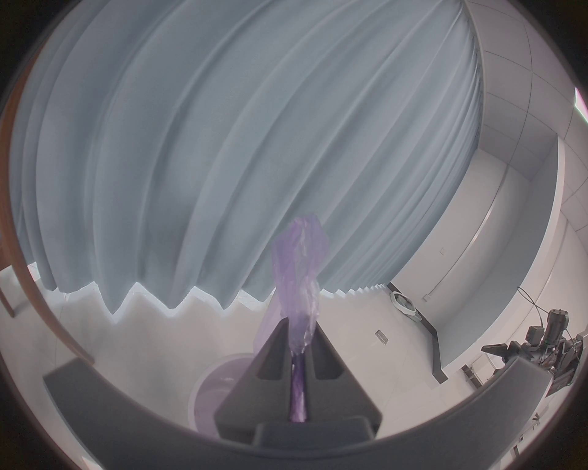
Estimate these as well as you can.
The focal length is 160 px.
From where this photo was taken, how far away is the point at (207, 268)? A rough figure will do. 47 cm
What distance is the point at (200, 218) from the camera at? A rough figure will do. 31 cm
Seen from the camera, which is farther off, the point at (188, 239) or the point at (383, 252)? the point at (383, 252)
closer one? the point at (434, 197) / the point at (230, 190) the point at (230, 190)
